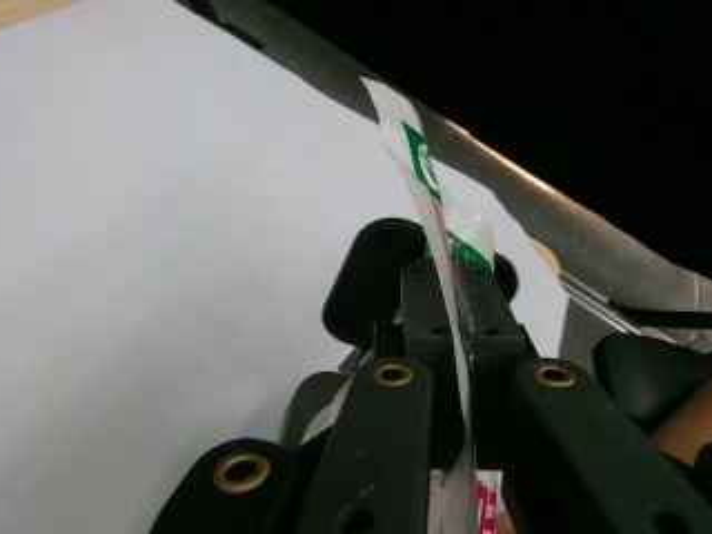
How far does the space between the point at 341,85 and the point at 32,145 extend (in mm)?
1294

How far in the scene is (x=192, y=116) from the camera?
40.6 centimetres

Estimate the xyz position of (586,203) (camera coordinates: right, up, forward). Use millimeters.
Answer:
(685, 189, 1376)

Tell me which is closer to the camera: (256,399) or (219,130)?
(256,399)

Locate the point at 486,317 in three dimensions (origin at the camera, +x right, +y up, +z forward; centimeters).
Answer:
(2.4, -0.9, 8.6)

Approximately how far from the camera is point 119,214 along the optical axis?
0.339 metres

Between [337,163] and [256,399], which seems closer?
[256,399]

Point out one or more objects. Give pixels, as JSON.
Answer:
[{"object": "snack bag", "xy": [434, 201]}]

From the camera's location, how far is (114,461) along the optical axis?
26.0cm

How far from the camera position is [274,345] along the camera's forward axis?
0.320 m

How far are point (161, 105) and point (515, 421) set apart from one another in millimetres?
407

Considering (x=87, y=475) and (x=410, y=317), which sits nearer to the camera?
(x=410, y=317)

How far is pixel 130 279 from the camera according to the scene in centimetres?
31.6

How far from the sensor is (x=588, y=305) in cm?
134.2

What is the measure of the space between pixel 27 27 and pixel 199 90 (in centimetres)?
13.2

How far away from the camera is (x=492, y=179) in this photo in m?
1.525

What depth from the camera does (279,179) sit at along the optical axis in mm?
399

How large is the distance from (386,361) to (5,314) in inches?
11.31
